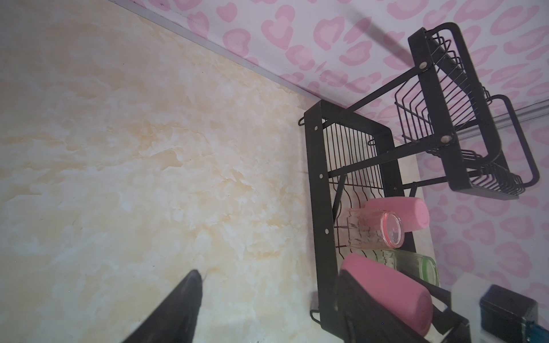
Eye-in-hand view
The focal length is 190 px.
(1) If someone accidentally deleted half the image and the part of the dish rack seen at (443, 100) survived, which half went, right or left? Return JSON.
Solution: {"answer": "left"}
(2) If you push the dish rack seen at (443, 100) toward the centre of the photo, on which side of it are you, left or right? Return JSON.
Solution: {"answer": "right"}
